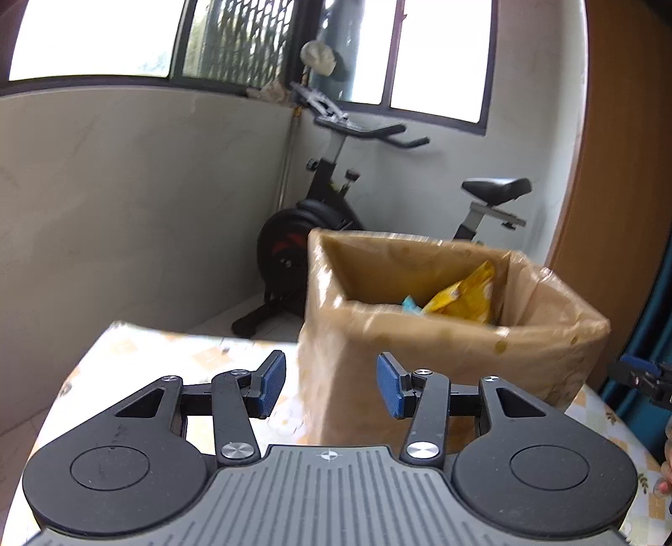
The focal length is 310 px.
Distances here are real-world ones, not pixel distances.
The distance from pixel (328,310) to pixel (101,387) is 36.4cm.
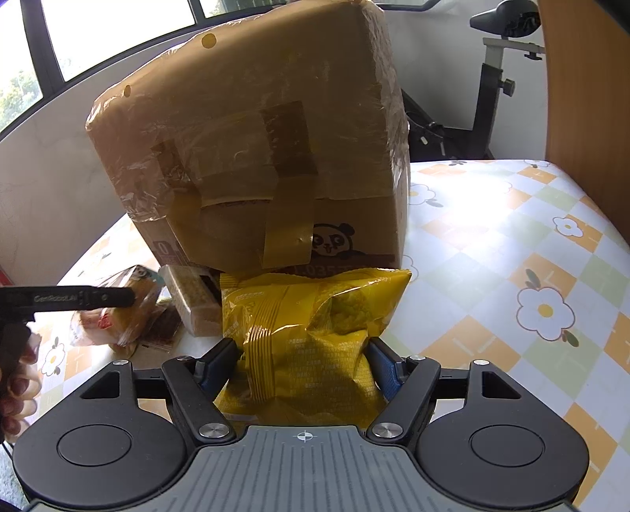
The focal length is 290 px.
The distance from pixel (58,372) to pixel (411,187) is 53.1cm.
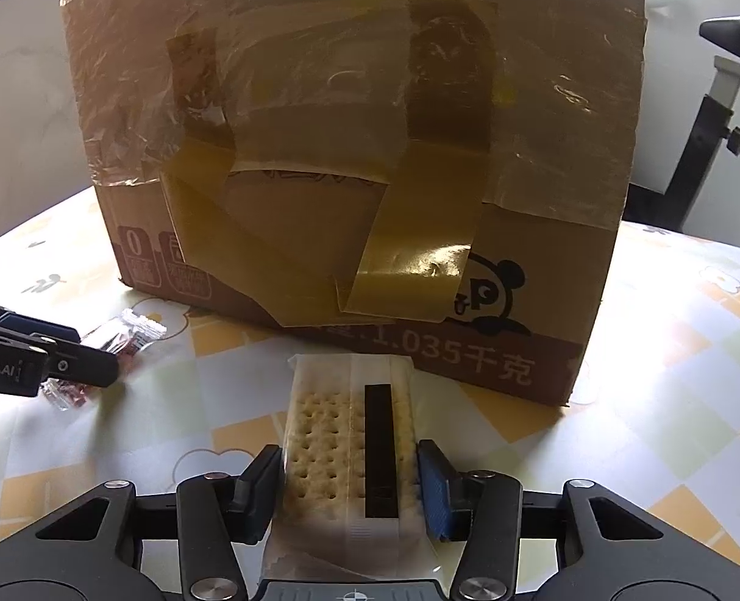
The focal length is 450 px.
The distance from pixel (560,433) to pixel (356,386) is 9.7cm.
